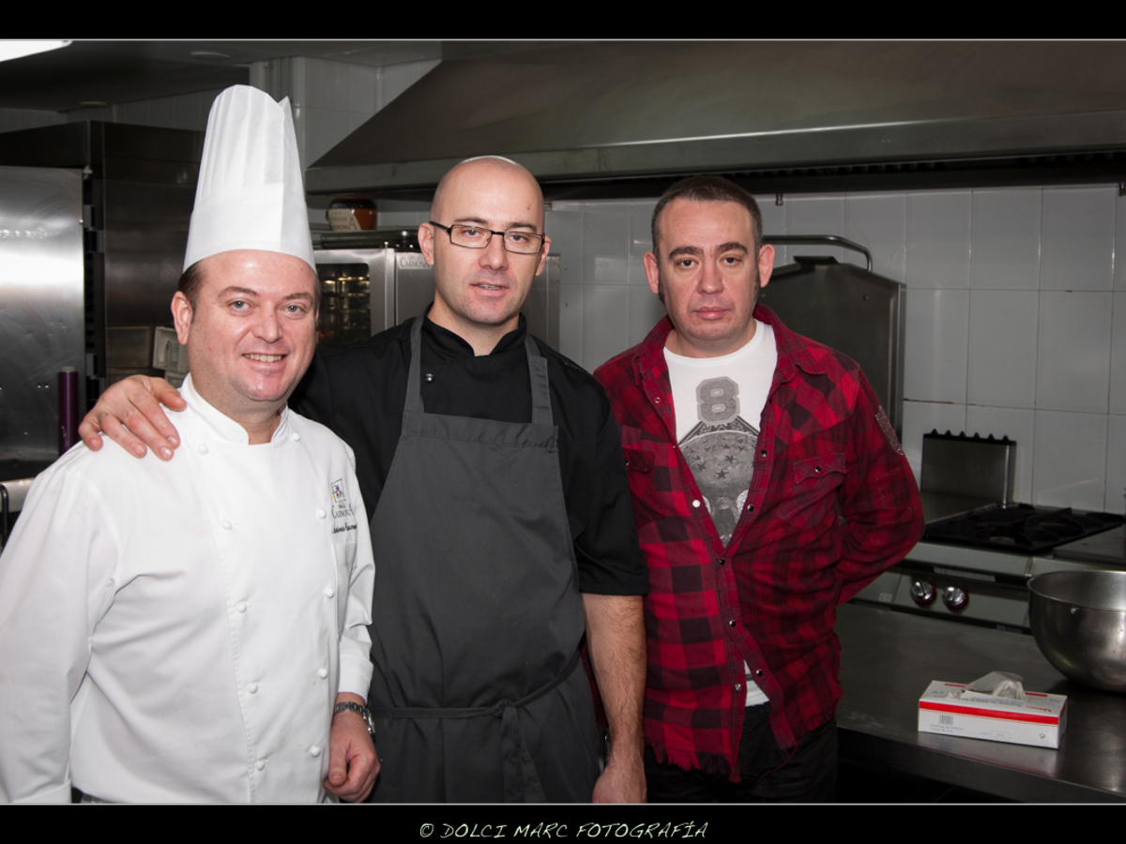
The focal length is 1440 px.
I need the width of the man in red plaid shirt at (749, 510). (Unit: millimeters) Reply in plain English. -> The estimated width of the man in red plaid shirt at (749, 510) is 402 millimeters.
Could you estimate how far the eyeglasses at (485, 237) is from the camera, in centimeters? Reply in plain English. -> The eyeglasses at (485, 237) is at a depth of 186.8 centimeters.
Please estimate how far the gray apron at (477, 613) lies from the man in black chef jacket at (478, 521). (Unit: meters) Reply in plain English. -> Measured in 3D, the distance from the gray apron at (477, 613) to the man in black chef jacket at (478, 521) is 0.116 meters.
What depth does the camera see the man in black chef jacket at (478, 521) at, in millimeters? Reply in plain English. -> From where the picture was taken, the man in black chef jacket at (478, 521) is about 1831 millimeters away.
